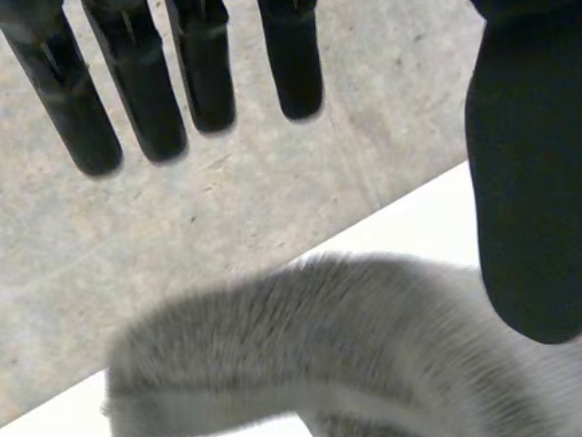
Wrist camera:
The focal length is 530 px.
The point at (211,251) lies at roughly 60cm from the camera.
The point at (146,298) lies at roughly 59cm from the camera.
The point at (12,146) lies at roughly 53cm from the camera.
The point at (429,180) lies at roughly 68cm from the camera.
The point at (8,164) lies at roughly 53cm from the camera.
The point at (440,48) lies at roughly 67cm from the camera.
